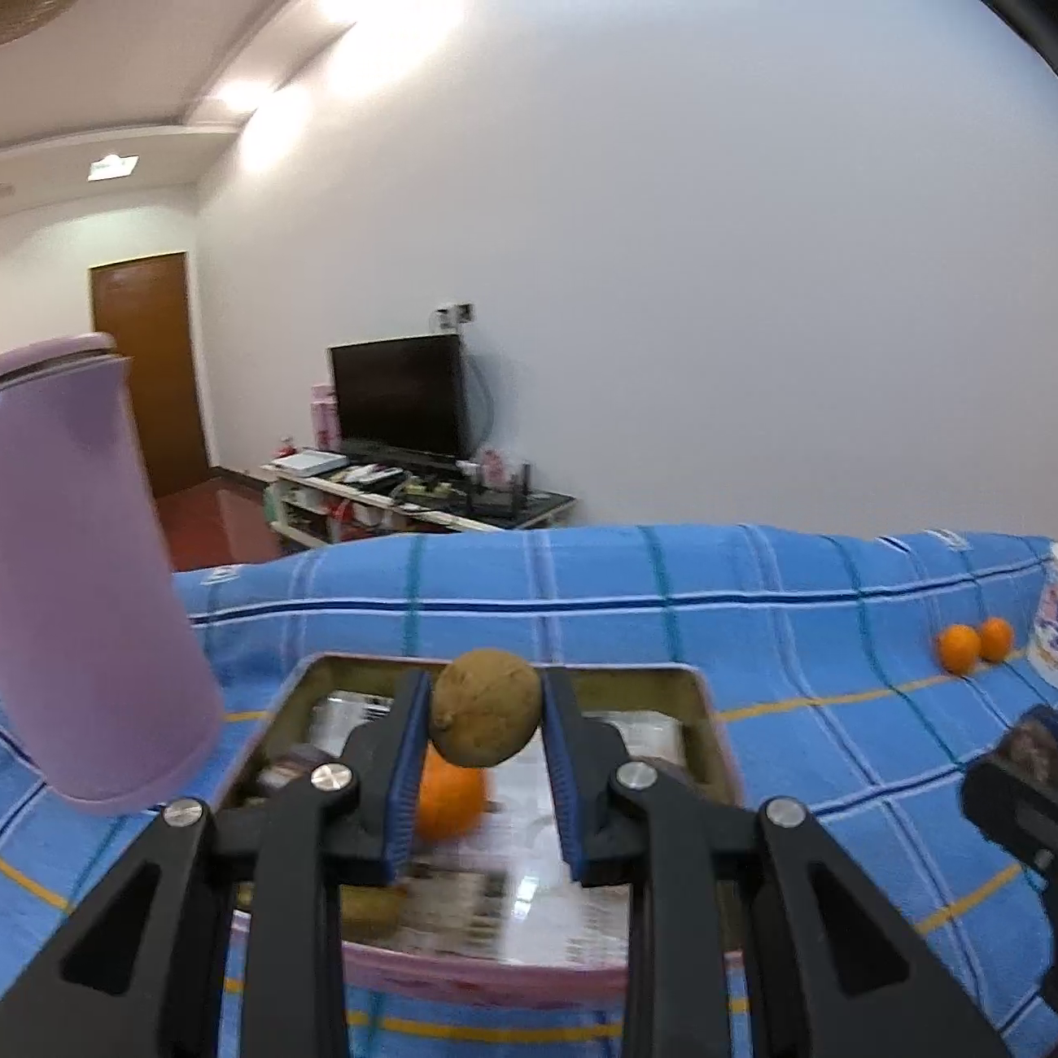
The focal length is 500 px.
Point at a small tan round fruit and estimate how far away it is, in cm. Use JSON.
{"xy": [487, 706], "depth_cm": 10.8}
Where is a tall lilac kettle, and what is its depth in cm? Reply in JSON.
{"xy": [98, 548], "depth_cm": 17.4}
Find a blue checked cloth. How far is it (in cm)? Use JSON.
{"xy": [807, 637], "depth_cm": 28.0}
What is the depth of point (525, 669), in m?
0.117
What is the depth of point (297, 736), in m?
0.232
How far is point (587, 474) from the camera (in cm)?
157.2
